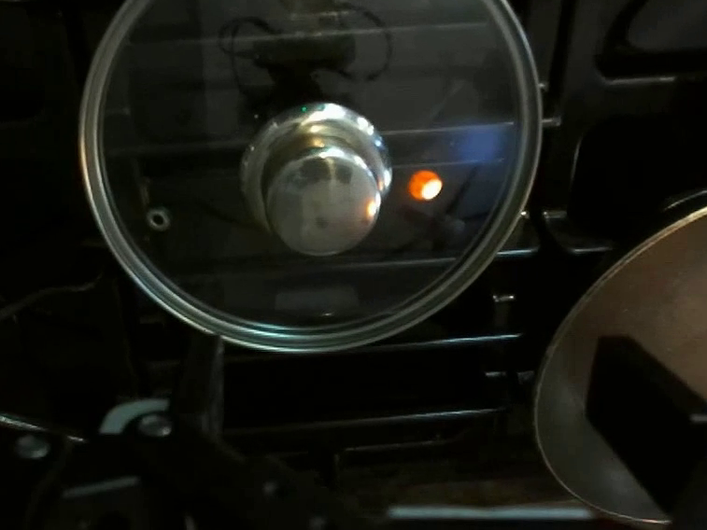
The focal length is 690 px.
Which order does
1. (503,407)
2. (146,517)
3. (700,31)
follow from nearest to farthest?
1. (146,517)
2. (700,31)
3. (503,407)

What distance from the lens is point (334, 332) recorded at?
34.7 cm

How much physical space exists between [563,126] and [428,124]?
0.225 feet

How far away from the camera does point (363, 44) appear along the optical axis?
0.997 ft

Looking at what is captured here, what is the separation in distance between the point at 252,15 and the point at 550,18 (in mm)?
131

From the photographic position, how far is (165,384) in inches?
14.98

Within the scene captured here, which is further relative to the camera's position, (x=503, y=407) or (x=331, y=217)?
(x=503, y=407)

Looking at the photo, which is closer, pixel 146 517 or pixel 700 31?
pixel 146 517

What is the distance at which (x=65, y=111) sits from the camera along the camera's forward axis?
0.30 m

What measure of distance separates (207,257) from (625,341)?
23.6 cm

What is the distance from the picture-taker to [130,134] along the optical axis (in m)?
0.31

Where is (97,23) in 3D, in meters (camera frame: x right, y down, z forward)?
(-0.109, -0.103, 0.285)

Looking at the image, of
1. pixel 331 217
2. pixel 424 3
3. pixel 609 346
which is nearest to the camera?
pixel 609 346

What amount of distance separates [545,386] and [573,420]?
1.74 inches

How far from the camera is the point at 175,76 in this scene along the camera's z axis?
0.30 meters

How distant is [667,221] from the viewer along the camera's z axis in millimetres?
301

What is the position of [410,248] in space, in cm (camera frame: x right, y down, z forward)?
(2.7, -0.8, 34.5)

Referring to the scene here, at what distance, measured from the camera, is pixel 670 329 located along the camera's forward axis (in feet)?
1.24

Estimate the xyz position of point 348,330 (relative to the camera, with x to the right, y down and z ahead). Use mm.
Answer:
(-3, 33, 345)

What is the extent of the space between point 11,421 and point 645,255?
12.99 inches

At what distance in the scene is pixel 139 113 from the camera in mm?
307

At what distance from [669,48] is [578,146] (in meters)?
0.06

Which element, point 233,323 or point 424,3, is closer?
point 424,3
